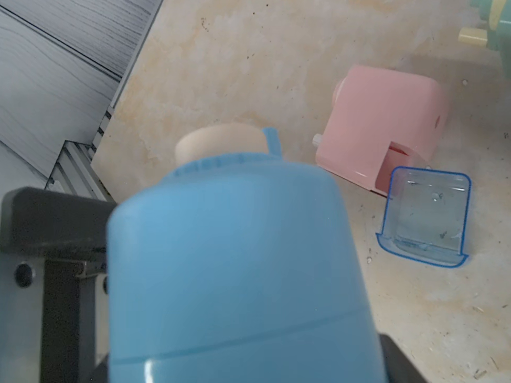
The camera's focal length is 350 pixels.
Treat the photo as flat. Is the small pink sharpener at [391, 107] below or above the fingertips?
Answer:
above
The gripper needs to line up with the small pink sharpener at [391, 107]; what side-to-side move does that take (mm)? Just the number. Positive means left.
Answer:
-86
